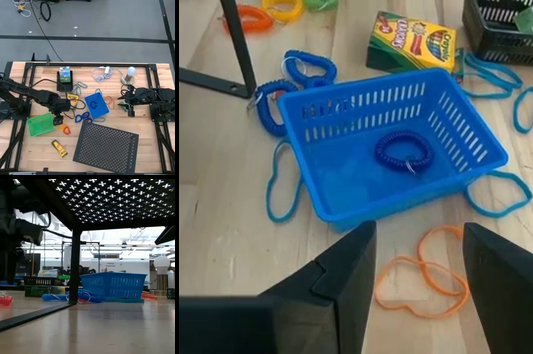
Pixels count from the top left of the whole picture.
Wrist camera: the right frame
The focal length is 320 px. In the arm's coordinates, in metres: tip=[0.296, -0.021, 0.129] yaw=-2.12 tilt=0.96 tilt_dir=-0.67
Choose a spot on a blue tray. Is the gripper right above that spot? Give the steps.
Blue tray: at (378, 187)
Where the gripper would land: (377, 315)
Gap right in the picture: about -0.003 m
Gap up in the picture: about 0.103 m
Picture right, in the arm's axes = (cos(yaw), sin(yaw)) = (cos(-2.12), sin(-2.12)) = (-0.522, -0.853)
Picture up, in the arm's axes = (-sin(yaw), cos(yaw)) = (0.853, -0.522)
Move = gap right * picture right + gap up * picture up = -0.003 * (-0.522, -0.853) + 0.103 * (0.853, -0.522) = (0.089, -0.051) m
New position = tip + move = (0.296, -0.021) + (0.089, -0.051) = (0.385, -0.072) m
Distance to move = sqrt(0.089^2 + (-0.051)^2) = 0.103 m
Lined up (within 0.02 m)? 0.103 >= 0.02, so no
